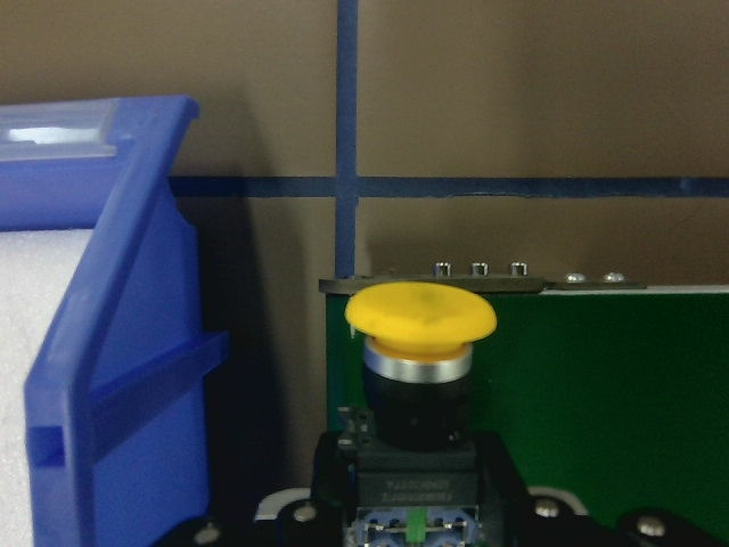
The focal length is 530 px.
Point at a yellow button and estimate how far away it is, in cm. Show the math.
Pixel: (416, 319)
Opposite edges: (345, 316), (495, 324)
Span in pixels = √((495 - 345)² + (324 - 316)²) = 150 px
Physical span ≈ 4.2 cm
Depth = focal length × physical span / span in pixels = 530 × 4.2 / 150 = 14.8 cm
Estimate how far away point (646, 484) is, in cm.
19.1
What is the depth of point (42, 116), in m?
0.206
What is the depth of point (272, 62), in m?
0.254
